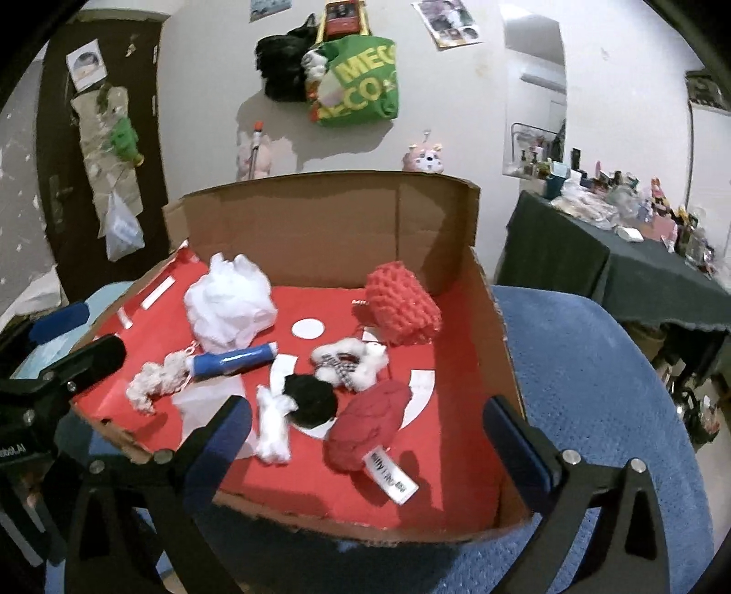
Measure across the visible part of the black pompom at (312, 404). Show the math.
Physical size ≈ 3.6 cm
Endpoints: (306, 374), (317, 426)
Size in the image = √((317 - 306)² + (426 - 374)²) = 53 px
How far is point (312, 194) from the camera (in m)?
0.270
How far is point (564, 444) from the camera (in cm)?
15.5
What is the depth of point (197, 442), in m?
0.069
